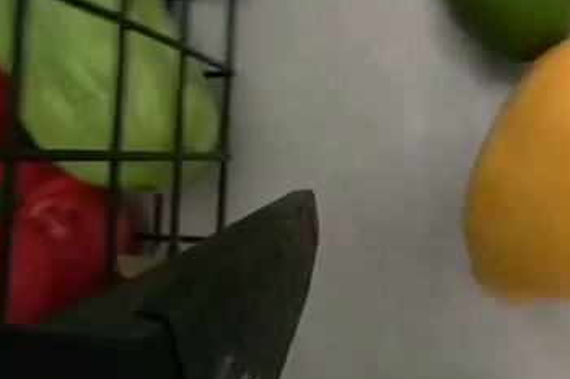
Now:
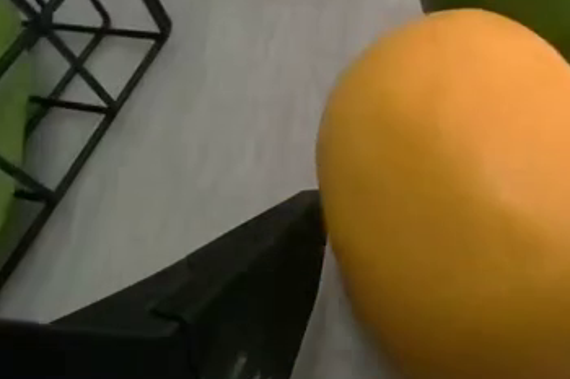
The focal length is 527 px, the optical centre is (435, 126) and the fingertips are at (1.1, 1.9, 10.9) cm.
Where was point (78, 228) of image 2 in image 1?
[256, 90]
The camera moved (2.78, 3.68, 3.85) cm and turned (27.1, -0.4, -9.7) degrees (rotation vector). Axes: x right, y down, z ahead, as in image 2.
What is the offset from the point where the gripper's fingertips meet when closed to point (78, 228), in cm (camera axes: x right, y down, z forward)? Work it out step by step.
Match in image 1: (256, 90)
Lens distortion: small
With the camera's turn undone = (256, 90) rotated by (-27.1, 0.4, 9.7) degrees = (235, 317)
Shift in x = 235 - 78 = 157 px
Pixels from centre = 235 - 435 = -200 px
Depth = (focal length * move right - pixels from centre * move ahead) / shift = (527 * 2.78 - (-200) * 3.85) / 157 = (1465.06 - (-770)) / 157 = 2235.06 / 157 = 14.2 cm
Right of the camera = (x - centre x) * depth / focal length = (78 - 435) * 14.2 / 527 = -9.6 cm
Down from the camera = (y - centre y) * depth / focal length = (228 - 126) * 14.2 / 527 = 2.7 cm
Offset = (right, down, depth) - fingertips = (-9.6, 2.7, 14.2) - (1.1, 1.9, 10.9) = (-10.7, 0.8, 3.3) cm
Is that point where the fingertips would close? no
